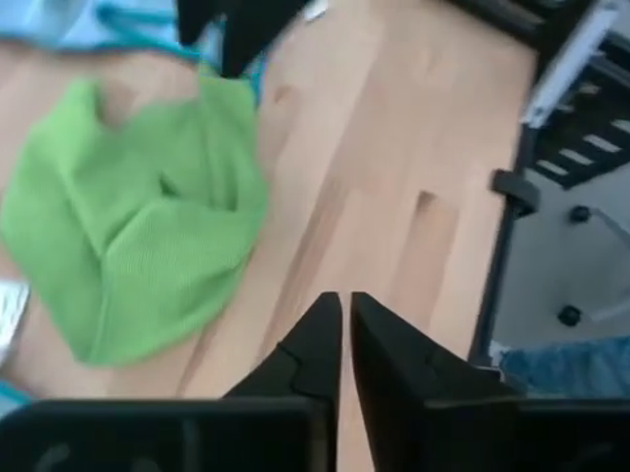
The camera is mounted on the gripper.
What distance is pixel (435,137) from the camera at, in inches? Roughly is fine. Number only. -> 18
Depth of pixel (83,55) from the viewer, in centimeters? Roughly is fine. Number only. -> 38
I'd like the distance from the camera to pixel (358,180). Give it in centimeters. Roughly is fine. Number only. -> 42
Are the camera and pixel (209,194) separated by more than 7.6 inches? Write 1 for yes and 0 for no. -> 1
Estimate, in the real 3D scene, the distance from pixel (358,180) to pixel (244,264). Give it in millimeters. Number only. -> 144
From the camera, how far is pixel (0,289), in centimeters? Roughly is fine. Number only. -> 31
